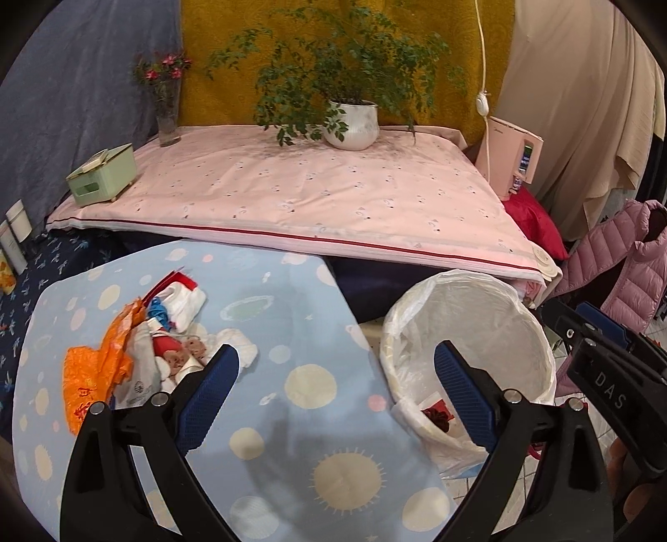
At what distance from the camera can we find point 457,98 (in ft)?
2.130

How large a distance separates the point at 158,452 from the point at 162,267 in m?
0.399

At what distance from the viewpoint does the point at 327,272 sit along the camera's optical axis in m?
0.379

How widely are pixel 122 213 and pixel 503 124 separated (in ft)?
3.245

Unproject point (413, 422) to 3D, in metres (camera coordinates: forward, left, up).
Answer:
(0.207, -0.076, -0.145)

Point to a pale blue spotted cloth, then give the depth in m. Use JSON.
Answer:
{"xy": [292, 300], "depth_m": 0.329}

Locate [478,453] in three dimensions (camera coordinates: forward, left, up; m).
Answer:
(0.176, -0.143, -0.181)

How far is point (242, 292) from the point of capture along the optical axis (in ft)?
1.096

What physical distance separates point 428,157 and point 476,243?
0.419 m

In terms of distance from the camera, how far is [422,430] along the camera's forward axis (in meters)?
0.200

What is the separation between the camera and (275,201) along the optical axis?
434mm

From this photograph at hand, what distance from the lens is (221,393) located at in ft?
0.289

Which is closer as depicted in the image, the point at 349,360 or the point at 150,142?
the point at 349,360

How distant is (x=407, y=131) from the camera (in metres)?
0.812

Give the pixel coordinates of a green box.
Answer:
(102, 175)

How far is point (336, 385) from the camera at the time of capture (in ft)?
0.817

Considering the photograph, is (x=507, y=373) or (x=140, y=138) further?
(x=140, y=138)

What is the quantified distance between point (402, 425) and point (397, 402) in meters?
0.026

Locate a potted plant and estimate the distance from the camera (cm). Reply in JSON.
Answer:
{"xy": [352, 125], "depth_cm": 59.2}
